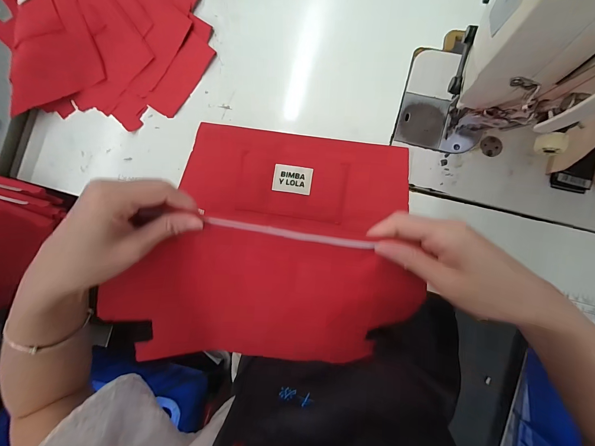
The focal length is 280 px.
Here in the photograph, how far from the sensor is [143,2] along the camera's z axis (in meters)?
0.37

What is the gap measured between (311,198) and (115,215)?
209 mm

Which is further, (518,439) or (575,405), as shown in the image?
(518,439)

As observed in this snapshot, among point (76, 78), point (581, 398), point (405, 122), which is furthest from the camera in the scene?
point (76, 78)

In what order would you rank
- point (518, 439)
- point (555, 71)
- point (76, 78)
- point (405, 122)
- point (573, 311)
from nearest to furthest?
point (555, 71), point (573, 311), point (405, 122), point (76, 78), point (518, 439)

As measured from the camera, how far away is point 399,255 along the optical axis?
0.718ft

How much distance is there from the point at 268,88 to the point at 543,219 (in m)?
0.38

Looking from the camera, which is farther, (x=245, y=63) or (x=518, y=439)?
(x=518, y=439)

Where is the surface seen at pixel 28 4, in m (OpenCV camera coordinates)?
(-0.344, -0.281, 0.353)

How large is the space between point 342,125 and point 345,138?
0.061ft

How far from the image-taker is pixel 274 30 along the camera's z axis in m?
0.39

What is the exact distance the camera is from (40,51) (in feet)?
1.19

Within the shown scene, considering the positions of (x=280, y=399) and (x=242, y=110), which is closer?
(x=280, y=399)

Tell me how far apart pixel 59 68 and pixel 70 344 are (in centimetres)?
35.6

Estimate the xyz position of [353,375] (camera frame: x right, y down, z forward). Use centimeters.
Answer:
(6.5, 17.7, 32.1)

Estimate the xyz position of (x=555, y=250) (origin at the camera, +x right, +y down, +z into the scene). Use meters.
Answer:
(0.303, 0.033, 0.324)

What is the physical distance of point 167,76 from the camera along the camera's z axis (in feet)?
1.25

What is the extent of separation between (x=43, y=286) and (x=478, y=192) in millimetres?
428

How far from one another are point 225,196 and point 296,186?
0.299ft

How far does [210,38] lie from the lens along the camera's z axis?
0.38m

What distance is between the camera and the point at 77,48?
36.4 cm

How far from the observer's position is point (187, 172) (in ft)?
1.19

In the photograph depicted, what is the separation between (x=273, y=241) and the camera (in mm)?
246
